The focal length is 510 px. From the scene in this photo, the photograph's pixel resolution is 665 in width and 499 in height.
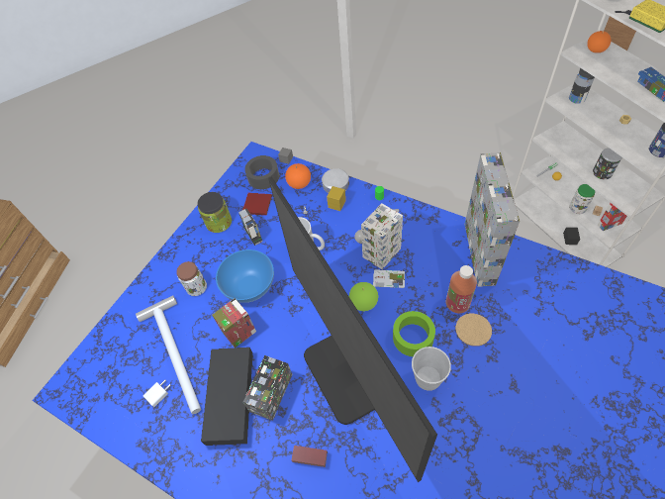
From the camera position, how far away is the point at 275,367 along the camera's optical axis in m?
1.226

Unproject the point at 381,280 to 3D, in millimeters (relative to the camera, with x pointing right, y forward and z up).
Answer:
(136, 1427, -86)

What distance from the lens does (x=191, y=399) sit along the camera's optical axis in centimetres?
125.2

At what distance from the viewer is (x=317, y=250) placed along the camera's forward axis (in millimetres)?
962

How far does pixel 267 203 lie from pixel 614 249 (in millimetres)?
1680

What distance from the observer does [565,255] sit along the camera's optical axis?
1.427m

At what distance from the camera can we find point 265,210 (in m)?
1.588

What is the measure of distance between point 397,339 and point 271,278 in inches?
14.59

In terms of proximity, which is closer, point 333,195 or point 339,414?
point 339,414

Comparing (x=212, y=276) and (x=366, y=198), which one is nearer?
(x=212, y=276)

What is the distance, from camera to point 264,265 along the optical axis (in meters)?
1.450

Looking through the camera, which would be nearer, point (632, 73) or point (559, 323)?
point (559, 323)

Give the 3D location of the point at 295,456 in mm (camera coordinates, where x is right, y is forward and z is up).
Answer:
(-85, 1166, -472)

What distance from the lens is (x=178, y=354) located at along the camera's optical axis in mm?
1327

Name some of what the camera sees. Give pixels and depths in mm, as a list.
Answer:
- hammer (171, 349): 1332 mm
- tile (257, 203): 1606 mm
- box (381, 236): 1318 mm

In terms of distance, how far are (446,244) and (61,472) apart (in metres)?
1.742

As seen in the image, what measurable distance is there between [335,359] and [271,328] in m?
0.199

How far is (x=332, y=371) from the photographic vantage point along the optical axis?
128.1 centimetres
